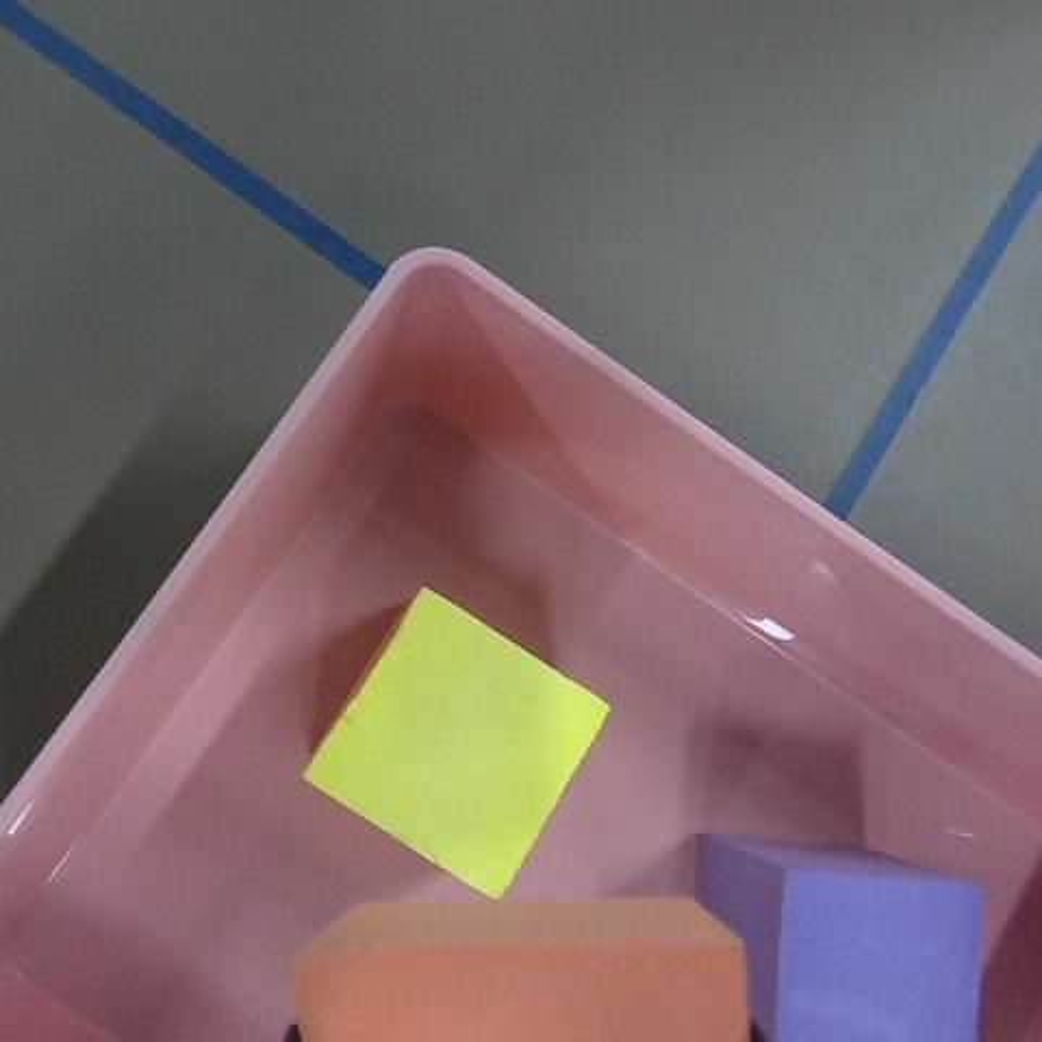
How far off is the yellow cube at 459,741 from whoever took this picture? Report lengths in cm. Answer in a sentence. Looking through the camera, the yellow cube at 459,741 is about 27 cm away.
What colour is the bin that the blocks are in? Pink
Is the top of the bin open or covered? Open
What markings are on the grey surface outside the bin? Straight blue lines
Looking at the picture, what's the actual width of the yellow cube at 459,741? Report lengths in cm. Answer in a sentence. Side to side, the width of the yellow cube at 459,741 is about 6 cm.
